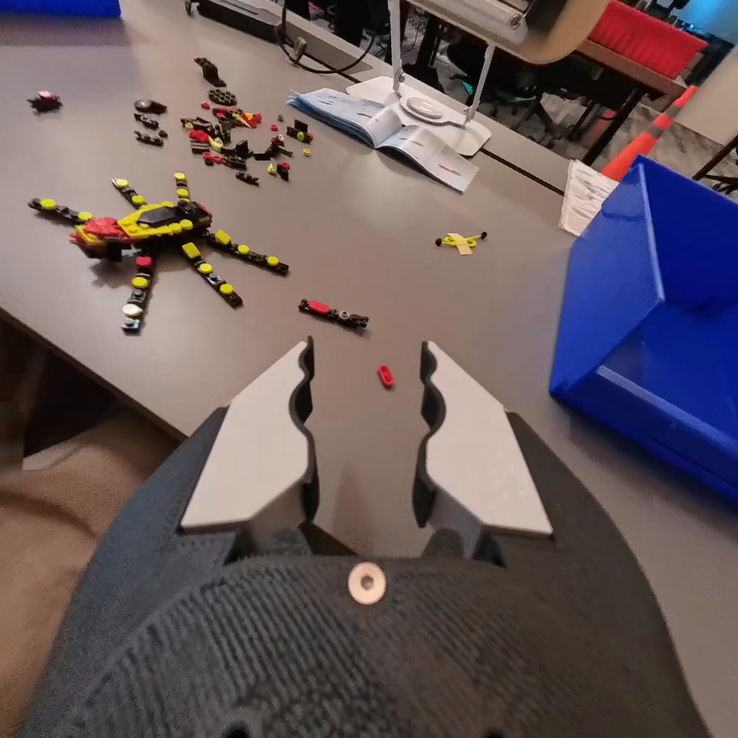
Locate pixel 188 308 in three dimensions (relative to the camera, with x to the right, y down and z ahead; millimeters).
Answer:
(-123, -41, 211)

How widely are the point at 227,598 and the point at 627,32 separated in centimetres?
194.8

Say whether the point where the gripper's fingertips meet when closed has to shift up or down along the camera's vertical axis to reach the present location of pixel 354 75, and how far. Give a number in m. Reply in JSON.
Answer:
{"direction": "up", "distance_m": 0.493}

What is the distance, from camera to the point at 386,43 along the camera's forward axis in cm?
176.8

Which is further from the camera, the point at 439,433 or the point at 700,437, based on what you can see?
the point at 700,437

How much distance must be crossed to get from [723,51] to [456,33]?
505.6cm

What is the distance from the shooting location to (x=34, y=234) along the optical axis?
21.0 cm

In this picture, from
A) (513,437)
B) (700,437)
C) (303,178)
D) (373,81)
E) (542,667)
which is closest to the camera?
(542,667)

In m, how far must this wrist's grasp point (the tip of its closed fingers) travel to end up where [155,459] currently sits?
0.163

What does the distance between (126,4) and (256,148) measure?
38.8 centimetres

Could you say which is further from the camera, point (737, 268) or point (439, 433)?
point (737, 268)

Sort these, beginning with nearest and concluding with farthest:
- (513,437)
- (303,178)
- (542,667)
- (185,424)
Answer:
1. (542,667)
2. (513,437)
3. (185,424)
4. (303,178)

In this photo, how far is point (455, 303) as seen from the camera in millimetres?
286

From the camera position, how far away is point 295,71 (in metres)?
0.479

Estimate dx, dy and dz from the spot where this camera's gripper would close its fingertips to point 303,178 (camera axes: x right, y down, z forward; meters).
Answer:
(-0.070, -0.189, 0.177)

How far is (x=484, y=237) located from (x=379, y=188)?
13.4cm

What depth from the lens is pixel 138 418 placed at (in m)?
0.202

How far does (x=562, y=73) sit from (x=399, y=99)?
1.405 meters

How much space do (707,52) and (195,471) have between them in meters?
7.191

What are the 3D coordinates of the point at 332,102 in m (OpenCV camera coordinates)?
(-0.051, -0.368, 0.428)

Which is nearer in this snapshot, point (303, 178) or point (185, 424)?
point (185, 424)

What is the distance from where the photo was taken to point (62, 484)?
0.181 metres

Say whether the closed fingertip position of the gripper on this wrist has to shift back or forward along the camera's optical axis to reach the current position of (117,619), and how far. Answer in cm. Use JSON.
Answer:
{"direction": "back", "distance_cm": 10.4}

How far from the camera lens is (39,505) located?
0.569ft

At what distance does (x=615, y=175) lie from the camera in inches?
95.85

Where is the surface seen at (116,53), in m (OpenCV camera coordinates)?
(-0.301, -0.375, 0.368)

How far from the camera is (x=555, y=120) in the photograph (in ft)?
11.020
